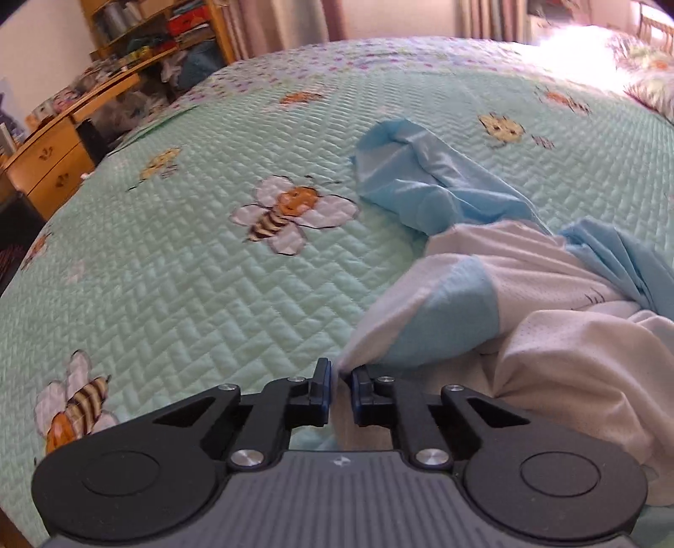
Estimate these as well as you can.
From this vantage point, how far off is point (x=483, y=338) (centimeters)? Maybe 13.6 cm.
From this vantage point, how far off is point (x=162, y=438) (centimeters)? Maybe 6.2 cm.
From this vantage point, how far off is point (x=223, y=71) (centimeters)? Maybe 100.6 cm.
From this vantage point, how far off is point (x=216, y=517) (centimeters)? Maybe 4.2 cm.
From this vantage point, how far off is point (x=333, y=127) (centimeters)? Maybe 41.0 cm.
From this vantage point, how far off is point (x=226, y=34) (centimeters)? Maybe 137.9 cm.
